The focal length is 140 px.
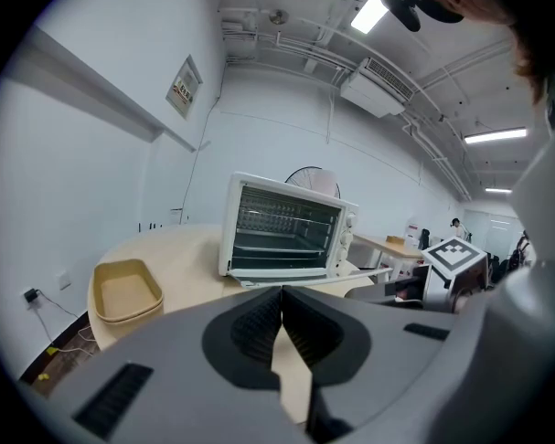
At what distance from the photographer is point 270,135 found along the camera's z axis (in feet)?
5.597

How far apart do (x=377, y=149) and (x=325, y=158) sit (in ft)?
3.707

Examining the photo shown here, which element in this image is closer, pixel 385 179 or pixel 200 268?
pixel 200 268

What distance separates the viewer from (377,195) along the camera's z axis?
2095 millimetres

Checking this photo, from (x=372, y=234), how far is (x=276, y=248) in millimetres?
2505

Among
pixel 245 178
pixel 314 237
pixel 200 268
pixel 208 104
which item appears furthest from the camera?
pixel 208 104

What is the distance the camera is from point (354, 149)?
1.911 m

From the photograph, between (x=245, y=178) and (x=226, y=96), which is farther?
(x=226, y=96)

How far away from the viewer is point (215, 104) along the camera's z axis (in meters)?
1.493

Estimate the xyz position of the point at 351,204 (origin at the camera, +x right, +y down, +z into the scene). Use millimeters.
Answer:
(245, -59, 421)

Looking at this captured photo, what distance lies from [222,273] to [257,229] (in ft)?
0.938

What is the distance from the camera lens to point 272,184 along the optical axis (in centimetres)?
31.5

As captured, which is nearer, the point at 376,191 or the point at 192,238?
the point at 192,238

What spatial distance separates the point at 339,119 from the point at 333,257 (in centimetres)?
238.6

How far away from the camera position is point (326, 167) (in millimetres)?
1889

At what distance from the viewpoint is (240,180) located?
0.289 metres

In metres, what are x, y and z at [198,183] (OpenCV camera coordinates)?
(-1.040, -0.513, 1.646)

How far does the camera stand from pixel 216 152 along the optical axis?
1626 mm

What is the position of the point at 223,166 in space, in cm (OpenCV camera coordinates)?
(-71.1, -72.8, 167.4)

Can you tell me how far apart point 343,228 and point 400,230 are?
303.1cm

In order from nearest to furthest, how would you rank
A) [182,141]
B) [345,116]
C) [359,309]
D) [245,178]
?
[359,309], [245,178], [182,141], [345,116]

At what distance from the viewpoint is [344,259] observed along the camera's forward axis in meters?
0.460

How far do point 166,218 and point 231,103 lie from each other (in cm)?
175.8
